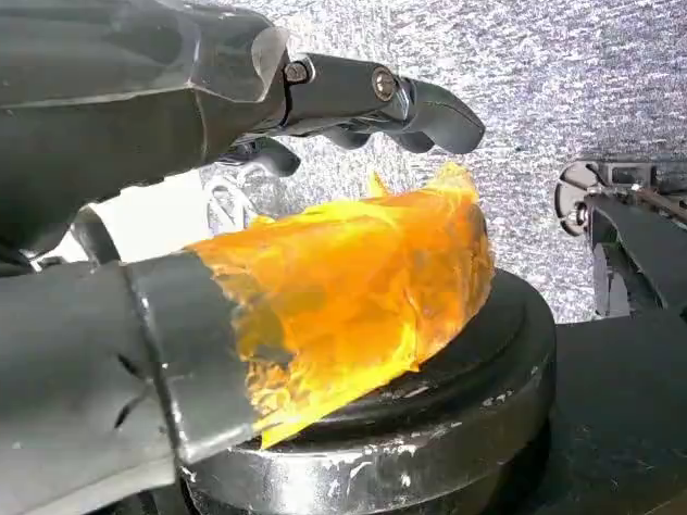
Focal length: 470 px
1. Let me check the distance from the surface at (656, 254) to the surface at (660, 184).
Approximately 24.6 centimeters.
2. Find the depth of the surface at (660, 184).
Approximately 45.5 centimeters.
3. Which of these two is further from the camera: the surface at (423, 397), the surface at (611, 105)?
The surface at (611, 105).
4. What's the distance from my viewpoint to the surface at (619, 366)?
Approximately 15.3 centimeters.
